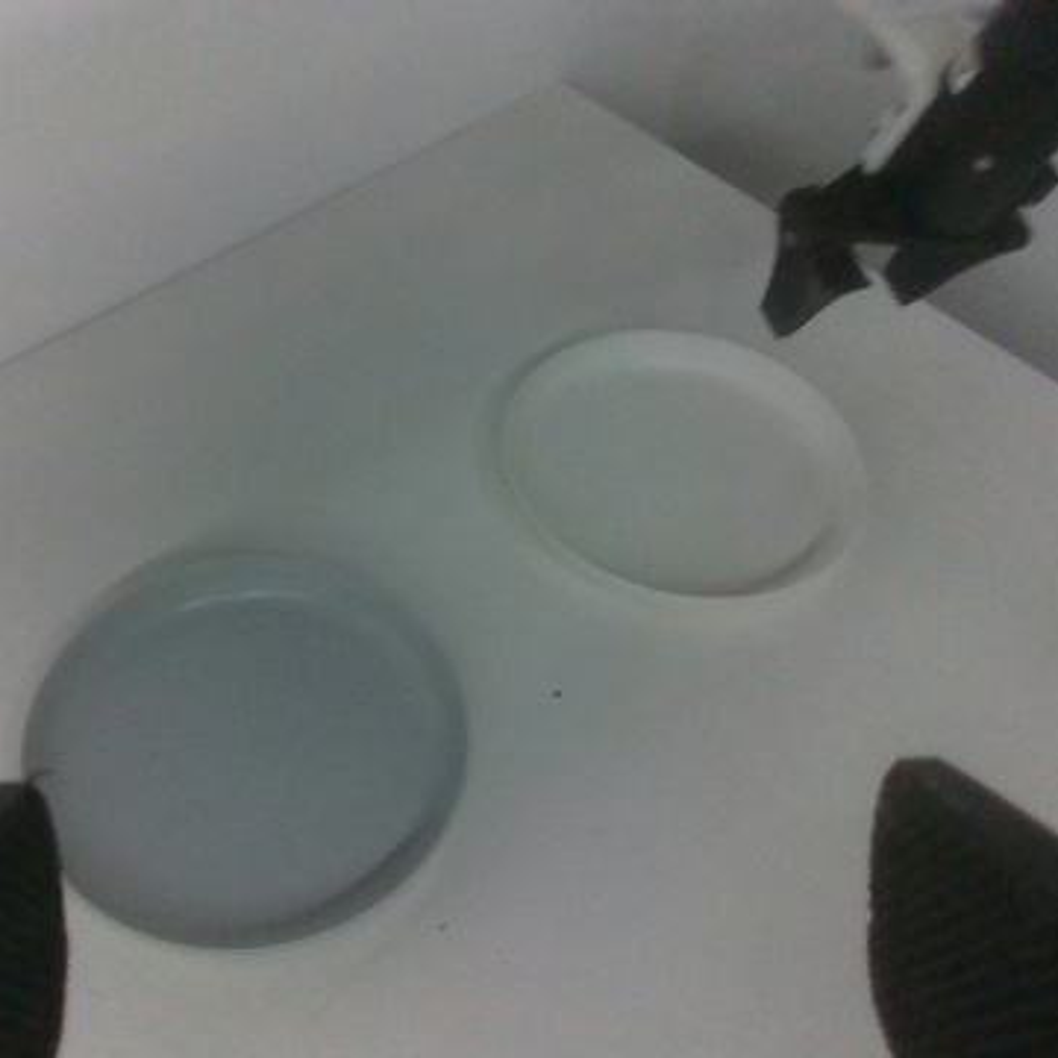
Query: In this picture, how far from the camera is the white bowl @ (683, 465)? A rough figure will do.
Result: 70 cm
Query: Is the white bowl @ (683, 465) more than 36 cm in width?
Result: nope
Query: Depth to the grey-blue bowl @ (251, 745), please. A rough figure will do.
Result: 60 cm
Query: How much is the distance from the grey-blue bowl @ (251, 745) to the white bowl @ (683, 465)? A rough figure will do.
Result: 27 cm
